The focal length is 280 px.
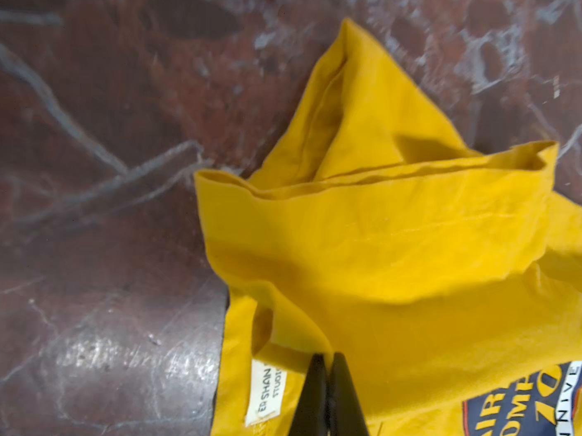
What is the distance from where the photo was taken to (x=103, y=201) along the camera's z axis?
0.344 ft

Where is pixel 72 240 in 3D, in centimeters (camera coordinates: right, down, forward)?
(-7.3, 0.7, 10.5)

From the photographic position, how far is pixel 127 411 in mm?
121

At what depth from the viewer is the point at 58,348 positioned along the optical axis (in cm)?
11.1

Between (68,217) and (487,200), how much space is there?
0.608ft

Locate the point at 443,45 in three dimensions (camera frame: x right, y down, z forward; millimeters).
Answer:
(75, -79, 125)

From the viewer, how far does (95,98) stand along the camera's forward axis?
0.098m

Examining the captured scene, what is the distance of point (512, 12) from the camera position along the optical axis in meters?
0.131

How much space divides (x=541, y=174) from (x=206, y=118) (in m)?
0.180

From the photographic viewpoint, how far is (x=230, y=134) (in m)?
0.110

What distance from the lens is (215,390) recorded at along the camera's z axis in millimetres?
130

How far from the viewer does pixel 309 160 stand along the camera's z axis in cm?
11.9

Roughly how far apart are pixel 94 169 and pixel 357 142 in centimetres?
9.7

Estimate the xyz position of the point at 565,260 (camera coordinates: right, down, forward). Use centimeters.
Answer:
(20.1, 2.9, 17.8)

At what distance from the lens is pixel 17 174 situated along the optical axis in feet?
0.321

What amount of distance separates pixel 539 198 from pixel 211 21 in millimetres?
191

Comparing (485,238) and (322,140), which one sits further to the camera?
(485,238)

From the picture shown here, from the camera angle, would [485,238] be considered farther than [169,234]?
Yes

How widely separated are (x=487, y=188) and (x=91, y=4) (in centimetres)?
17.9

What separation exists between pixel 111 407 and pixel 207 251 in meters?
0.067
